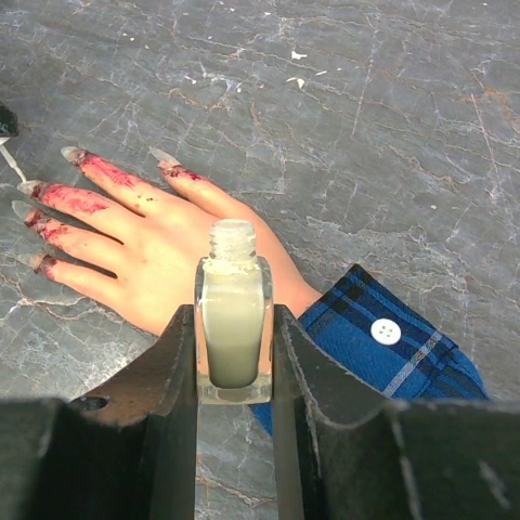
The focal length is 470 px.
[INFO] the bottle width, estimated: 2 cm
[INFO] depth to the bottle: 12 cm
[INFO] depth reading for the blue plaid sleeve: 19 cm
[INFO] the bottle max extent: 5 cm
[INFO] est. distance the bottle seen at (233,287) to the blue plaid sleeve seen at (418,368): 11 cm
